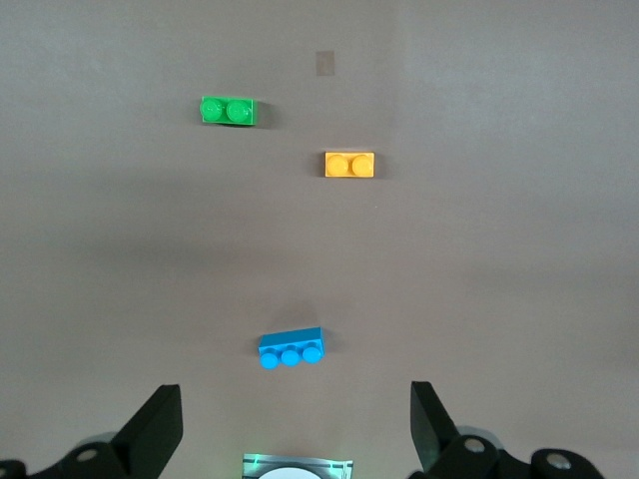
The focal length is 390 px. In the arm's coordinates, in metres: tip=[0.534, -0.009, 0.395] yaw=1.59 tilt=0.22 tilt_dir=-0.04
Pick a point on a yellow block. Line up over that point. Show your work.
Yellow block: pixel (349, 165)
Going straight down, the gripper lands at: (318, 202)
Error right in the image: about 0.042 m
Error up in the image: about 0.054 m
Image right, in the arm's axes = (cos(yaw), sin(yaw)) = (cos(1.59), sin(1.59)) = (-0.019, 1.000)
Image up, in the arm's axes = (-sin(yaw), cos(yaw)) = (-1.000, -0.019)
Move = error right * image right + error up * image up = 0.042 * (-0.019, 1.000) + 0.054 * (-1.000, -0.019) = (-0.055, 0.041) m
Goal = tip + move = (0.534, -0.009) + (-0.055, 0.041) = (0.479, 0.032) m
Length of the move = sqrt((-0.055)^2 + 0.041^2) = 0.069 m
Lined up before the move (within 0.02 m)? 0.069 >= 0.02, so no
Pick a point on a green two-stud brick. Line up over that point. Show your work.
Green two-stud brick: pixel (228, 110)
Going straight down, the gripper lands at: (318, 202)
Error right in the image: about -0.106 m
Error up in the image: about 0.124 m
Image right, in the arm's axes = (cos(yaw), sin(yaw)) = (cos(1.59), sin(1.59)) = (-0.019, 1.000)
Image up, in the arm's axes = (-sin(yaw), cos(yaw)) = (-1.000, -0.019)
Move = error right * image right + error up * image up = -0.106 * (-0.019, 1.000) + 0.124 * (-1.000, -0.019) = (-0.122, -0.108) m
Goal = tip + move = (0.534, -0.009) + (-0.122, -0.108) = (0.412, -0.117) m
Length of the move = sqrt((-0.122)^2 + (-0.108)^2) = 0.163 m
Lined up before the move (within 0.02 m)? 0.163 >= 0.02, so no
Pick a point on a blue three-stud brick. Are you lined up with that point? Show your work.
Blue three-stud brick: pixel (291, 347)
Going straight down, the gripper lands at: (318, 202)
Error right in the image: about -0.045 m
Error up in the image: about -0.212 m
Image right, in the arm's axes = (cos(yaw), sin(yaw)) = (cos(1.59), sin(1.59)) = (-0.019, 1.000)
Image up, in the arm's axes = (-sin(yaw), cos(yaw)) = (-1.000, -0.019)
Move = error right * image right + error up * image up = -0.045 * (-0.019, 1.000) + (-0.212) * (-1.000, -0.019) = (0.213, -0.041) m
Goal = tip + move = (0.534, -0.009) + (0.213, -0.041) = (0.747, -0.050) m
Length of the move = sqrt(0.213^2 + (-0.041)^2) = 0.217 m
Lined up (within 0.02 m)? 0.217 >= 0.02, so no
